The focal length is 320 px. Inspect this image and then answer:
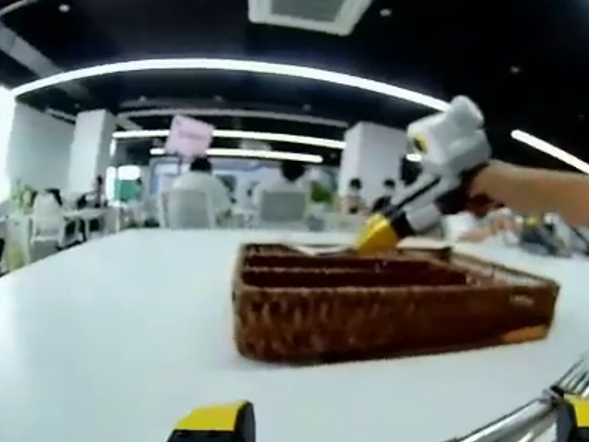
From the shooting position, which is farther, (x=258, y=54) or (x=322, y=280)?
(x=258, y=54)

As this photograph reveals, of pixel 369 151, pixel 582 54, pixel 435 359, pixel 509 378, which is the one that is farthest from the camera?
pixel 369 151

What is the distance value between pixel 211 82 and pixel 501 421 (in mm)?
4789

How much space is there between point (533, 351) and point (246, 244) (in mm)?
376

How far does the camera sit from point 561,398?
4.87 inches

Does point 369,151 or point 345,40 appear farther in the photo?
point 369,151

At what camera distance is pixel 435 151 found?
29.9 cm

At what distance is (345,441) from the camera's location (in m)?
0.125

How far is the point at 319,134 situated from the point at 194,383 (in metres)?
5.259

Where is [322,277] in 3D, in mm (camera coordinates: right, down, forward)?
(26, 54, 303)

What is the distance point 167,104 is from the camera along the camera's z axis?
4651mm

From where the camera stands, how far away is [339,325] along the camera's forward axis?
0.217 m

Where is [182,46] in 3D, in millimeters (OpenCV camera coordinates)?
(-1463, -2024, 3157)

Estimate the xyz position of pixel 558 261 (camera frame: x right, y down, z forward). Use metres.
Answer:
(1.001, 0.124, 0.898)

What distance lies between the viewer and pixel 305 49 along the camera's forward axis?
315.5 centimetres

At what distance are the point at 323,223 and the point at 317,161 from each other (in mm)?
2353

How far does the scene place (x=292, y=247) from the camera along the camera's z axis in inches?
18.26

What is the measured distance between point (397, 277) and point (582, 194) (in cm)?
22.6

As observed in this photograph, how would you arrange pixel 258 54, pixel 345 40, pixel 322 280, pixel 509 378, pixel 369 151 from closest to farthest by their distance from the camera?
pixel 509 378 < pixel 322 280 < pixel 345 40 < pixel 258 54 < pixel 369 151

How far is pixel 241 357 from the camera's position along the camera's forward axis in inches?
8.52

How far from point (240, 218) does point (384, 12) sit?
214.9cm

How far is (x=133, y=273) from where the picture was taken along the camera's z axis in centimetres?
45.6

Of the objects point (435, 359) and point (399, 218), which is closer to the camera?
point (435, 359)
